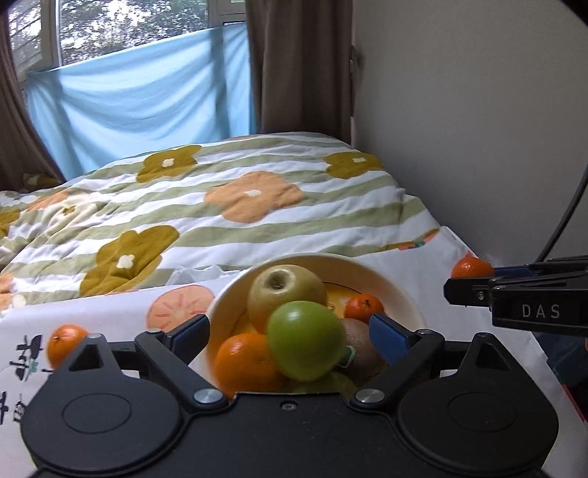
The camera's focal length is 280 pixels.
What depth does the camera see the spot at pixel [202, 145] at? 107.0 cm
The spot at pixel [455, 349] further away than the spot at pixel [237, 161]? no
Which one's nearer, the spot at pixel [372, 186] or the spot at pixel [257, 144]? the spot at pixel [372, 186]
